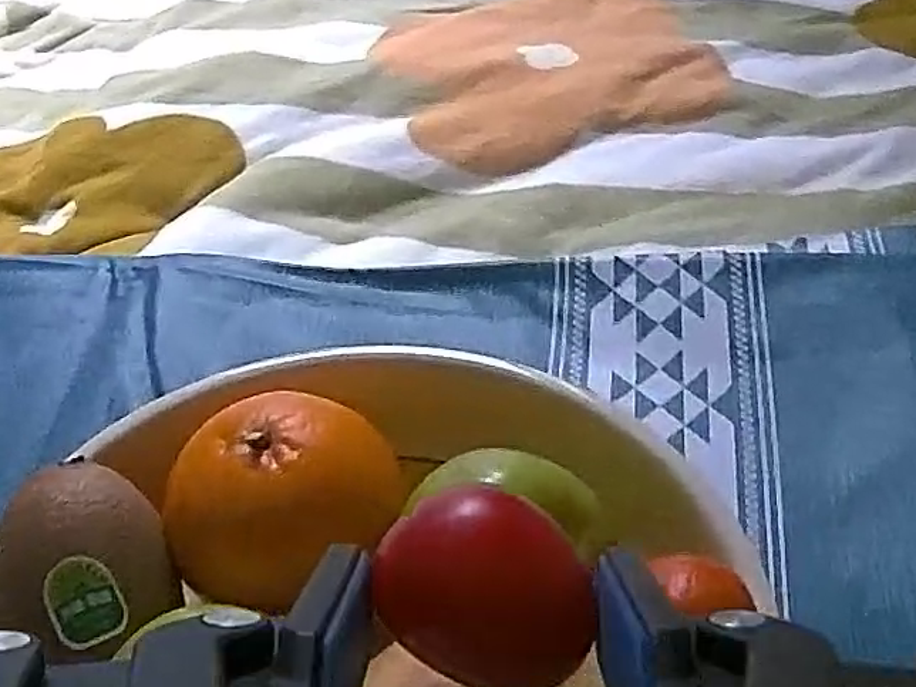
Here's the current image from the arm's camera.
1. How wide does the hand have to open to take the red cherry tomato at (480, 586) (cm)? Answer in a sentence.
The width of the red cherry tomato at (480, 586) is 3.0 centimetres.
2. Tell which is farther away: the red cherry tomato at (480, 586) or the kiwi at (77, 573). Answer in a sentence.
When the red cherry tomato at (480, 586) and the kiwi at (77, 573) are compared by camera distance, the farther is the kiwi.
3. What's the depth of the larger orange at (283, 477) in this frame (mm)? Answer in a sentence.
The larger orange at (283, 477) has a depth from the camera of 243 millimetres.
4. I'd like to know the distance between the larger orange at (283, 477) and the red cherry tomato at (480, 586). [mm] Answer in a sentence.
The distance from the larger orange at (283, 477) to the red cherry tomato at (480, 586) is 119 millimetres.
